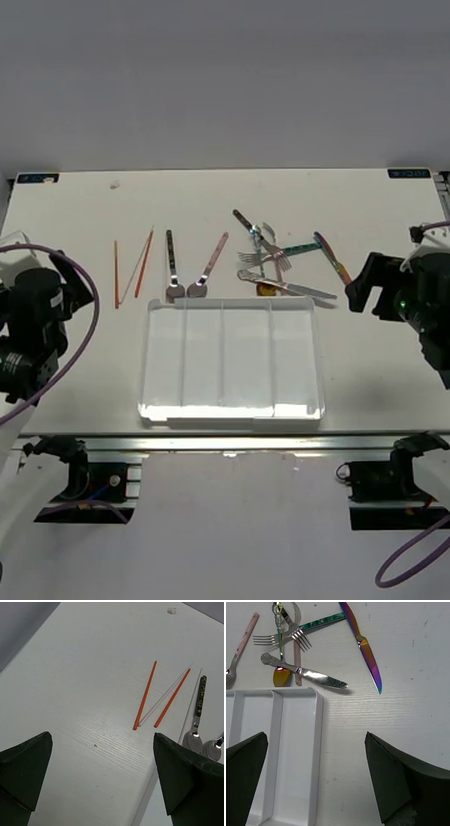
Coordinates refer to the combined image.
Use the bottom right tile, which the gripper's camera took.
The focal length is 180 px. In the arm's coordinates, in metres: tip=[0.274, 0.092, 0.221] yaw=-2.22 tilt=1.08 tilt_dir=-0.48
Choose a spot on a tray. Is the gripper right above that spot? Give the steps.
Tray: at (320, 718)
Going straight down, the gripper lands at: (352, 743)
Gap right in the picture: about -0.063 m
Gap up in the picture: about 0.048 m
Picture right, in the arm's axes = (cos(yaw), sin(yaw)) = (cos(-2.22), sin(-2.22)) = (-0.605, -0.797)
Picture up, in the arm's axes = (-sin(yaw), cos(yaw)) = (0.797, -0.605)
Move = gap right * picture right + gap up * picture up = -0.063 * (-0.605, -0.797) + 0.048 * (0.797, -0.605) = (0.076, 0.021) m
Target = tip + move = (0.274, 0.092) + (0.076, 0.021) = (0.350, 0.113) m
Length of the move = sqrt(0.076^2 + 0.021^2) = 0.079 m
Lined up (within 0.02 m)? 0.079 >= 0.02, so no
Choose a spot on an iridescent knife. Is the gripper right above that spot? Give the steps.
Iridescent knife: at (367, 658)
Going straight down, the gripper lands at: (352, 743)
Gap right in the picture: about 0.034 m
Gap up in the picture: about 0.165 m
Picture right, in the arm's axes = (cos(yaw), sin(yaw)) = (cos(-2.22), sin(-2.22)) = (-0.605, -0.797)
Picture up, in the arm's axes = (-sin(yaw), cos(yaw)) = (0.797, -0.605)
Move = gap right * picture right + gap up * picture up = 0.034 * (-0.605, -0.797) + 0.165 * (0.797, -0.605) = (0.111, -0.127) m
Target = tip + move = (0.274, 0.092) + (0.111, -0.127) = (0.385, -0.035) m
Length of the move = sqrt(0.111^2 + (-0.127)^2) = 0.169 m
Lined up (within 0.02 m)? 0.169 >= 0.02, so no
